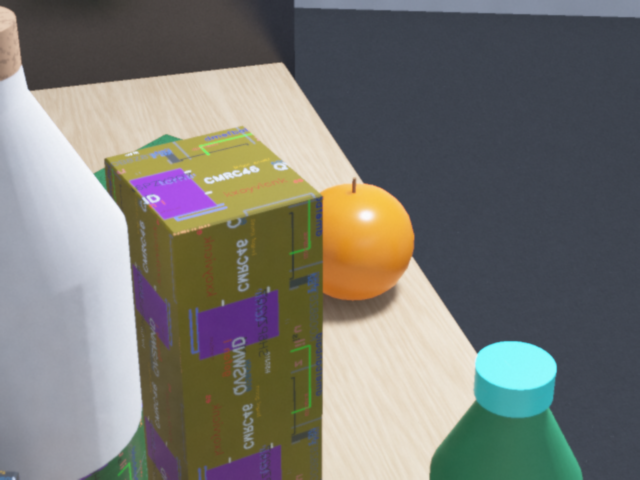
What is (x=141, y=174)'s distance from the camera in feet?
1.873

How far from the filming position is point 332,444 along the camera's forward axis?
28.66 inches

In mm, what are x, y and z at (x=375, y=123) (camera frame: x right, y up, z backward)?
(133, 280, -3230)

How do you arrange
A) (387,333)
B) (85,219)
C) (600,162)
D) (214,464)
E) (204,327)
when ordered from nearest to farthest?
(85,219), (204,327), (214,464), (387,333), (600,162)

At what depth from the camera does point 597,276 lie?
2640mm

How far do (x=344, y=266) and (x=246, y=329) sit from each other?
0.809 ft

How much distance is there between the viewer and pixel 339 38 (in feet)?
12.102

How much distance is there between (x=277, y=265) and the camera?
562 mm

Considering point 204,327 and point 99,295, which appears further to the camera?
point 204,327

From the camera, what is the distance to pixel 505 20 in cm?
380.4

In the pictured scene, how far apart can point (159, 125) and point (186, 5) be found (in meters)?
0.121

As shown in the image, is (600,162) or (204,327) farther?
(600,162)

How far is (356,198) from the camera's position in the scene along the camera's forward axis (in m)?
0.821

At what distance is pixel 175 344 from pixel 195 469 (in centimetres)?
6.6

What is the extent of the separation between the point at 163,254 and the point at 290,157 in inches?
18.94

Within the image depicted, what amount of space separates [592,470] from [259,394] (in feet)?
5.404

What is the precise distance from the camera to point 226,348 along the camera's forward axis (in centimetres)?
56.9

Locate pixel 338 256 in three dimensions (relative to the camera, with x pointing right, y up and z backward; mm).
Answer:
(11, -10, -809)

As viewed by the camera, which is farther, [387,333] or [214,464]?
[387,333]

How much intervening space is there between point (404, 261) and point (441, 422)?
0.122 m

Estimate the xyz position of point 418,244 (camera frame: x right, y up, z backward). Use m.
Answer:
(0.201, -0.009, -2.744)

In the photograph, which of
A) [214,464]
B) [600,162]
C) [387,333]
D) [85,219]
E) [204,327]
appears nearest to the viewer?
[85,219]

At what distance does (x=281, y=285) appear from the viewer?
568 mm
